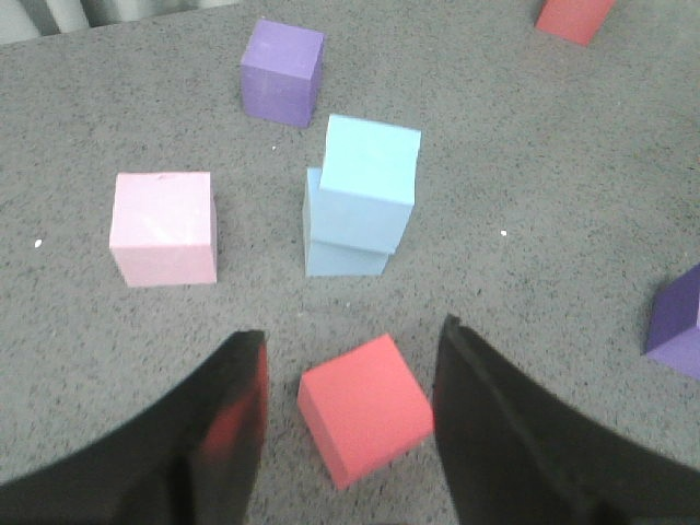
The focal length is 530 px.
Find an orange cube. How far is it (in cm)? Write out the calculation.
Position in the image: (365, 409)
Edge pixels: (338, 357), (390, 459)
Apparent span = √((390 − 338)² + (459 − 357)²) = 114 px
Actual span ≈ 6.3 cm
Distance = focal length × actual span ÷ apparent span = 530 × 6.3 ÷ 114 = 29.3 cm
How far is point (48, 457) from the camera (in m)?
0.327
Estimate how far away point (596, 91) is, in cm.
57.1
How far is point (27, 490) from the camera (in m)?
0.061
